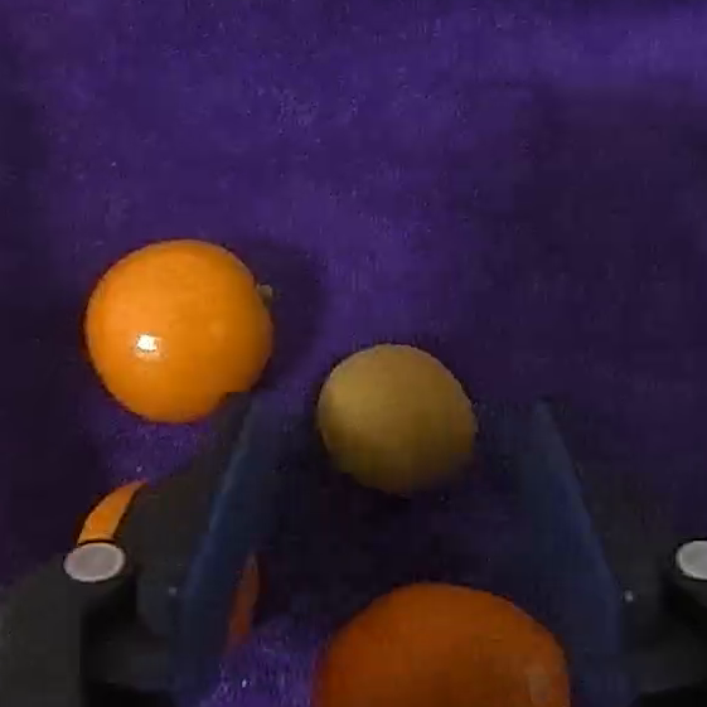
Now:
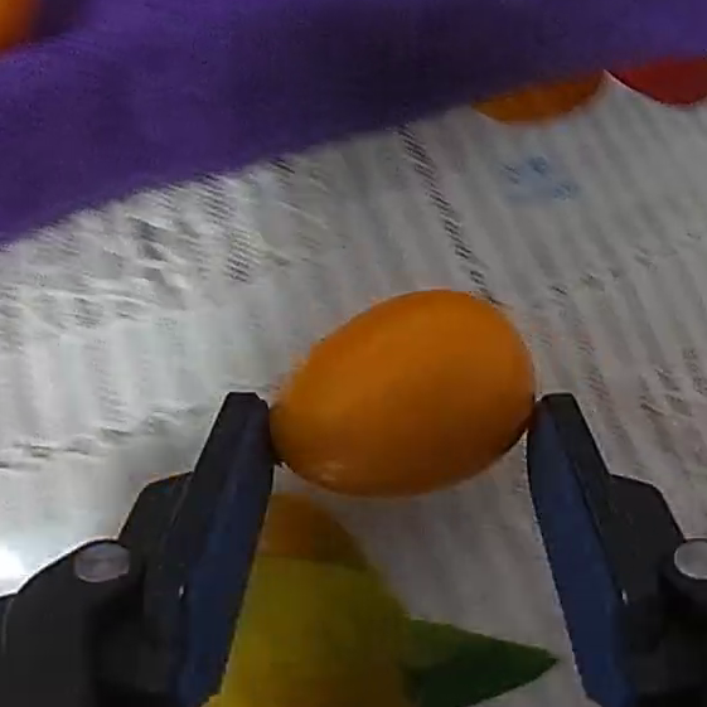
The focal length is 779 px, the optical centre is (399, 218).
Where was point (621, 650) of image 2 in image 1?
on the gripper
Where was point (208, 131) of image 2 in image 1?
out of view
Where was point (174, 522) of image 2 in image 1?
on the gripper
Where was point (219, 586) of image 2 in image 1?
on the gripper
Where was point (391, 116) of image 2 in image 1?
out of view
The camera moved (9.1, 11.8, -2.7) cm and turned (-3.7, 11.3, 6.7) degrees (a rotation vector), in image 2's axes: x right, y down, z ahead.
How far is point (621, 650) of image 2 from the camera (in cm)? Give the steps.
Match in image 1: it moves with the camera, so can't triangulate
Depth by eye ≈ 6.8 cm
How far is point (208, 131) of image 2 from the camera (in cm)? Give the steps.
Match in image 1: out of view, so can't triangulate
Depth by eye ≈ 14.8 cm
